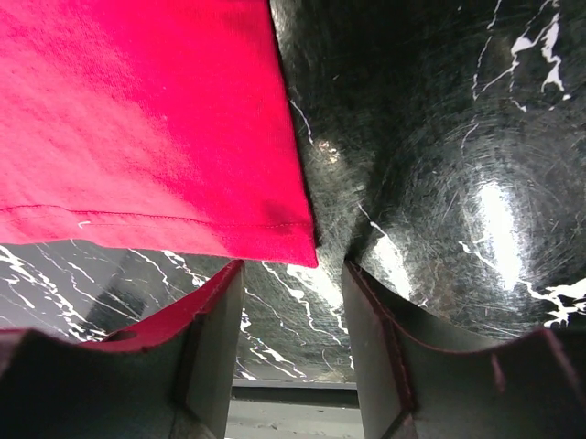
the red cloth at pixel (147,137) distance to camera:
12.1 cm.
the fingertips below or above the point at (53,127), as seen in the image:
Below.
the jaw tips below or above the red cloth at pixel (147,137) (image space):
Below.
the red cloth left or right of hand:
Left.
